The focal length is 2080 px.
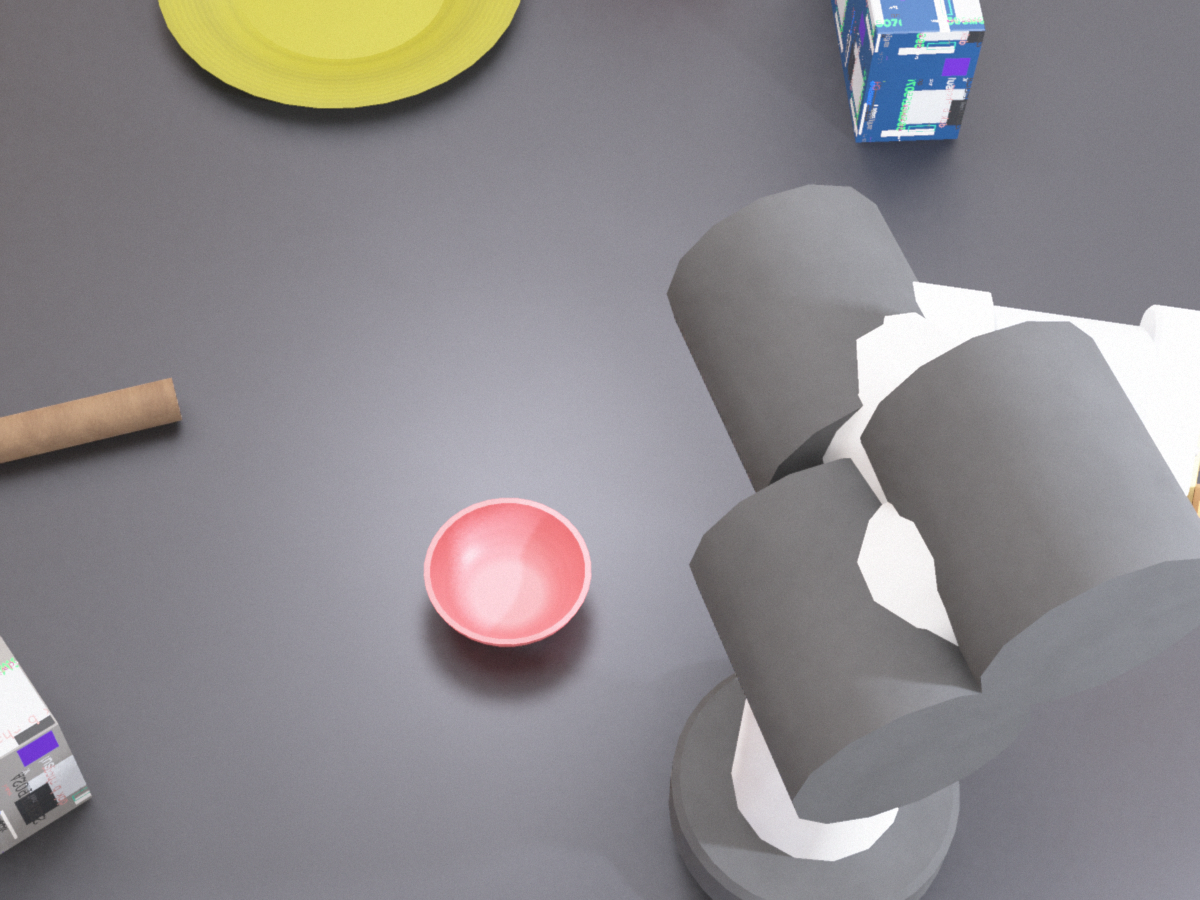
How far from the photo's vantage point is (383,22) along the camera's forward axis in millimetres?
1344

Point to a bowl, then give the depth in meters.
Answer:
(507, 572), 1.132 meters

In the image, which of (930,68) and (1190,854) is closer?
(1190,854)

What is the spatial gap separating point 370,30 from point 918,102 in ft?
1.160

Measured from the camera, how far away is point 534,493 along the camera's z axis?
116.3cm

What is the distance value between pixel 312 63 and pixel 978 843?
638 millimetres

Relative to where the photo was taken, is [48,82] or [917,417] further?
[48,82]

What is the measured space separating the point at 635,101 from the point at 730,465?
0.275 meters

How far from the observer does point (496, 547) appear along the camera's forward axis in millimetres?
1137

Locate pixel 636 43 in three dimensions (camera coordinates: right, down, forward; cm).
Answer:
(2.4, -26.3, 134.6)

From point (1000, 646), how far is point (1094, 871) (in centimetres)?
29.6

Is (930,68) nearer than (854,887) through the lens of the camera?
No

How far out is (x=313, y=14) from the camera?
1.347 meters

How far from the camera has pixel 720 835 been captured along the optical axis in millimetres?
1021

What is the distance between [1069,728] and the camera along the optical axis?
1095mm

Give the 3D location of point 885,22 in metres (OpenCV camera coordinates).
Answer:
(0.168, -0.252, 1.227)

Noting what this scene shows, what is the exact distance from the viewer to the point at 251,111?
1307 mm

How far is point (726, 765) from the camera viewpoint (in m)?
1.041
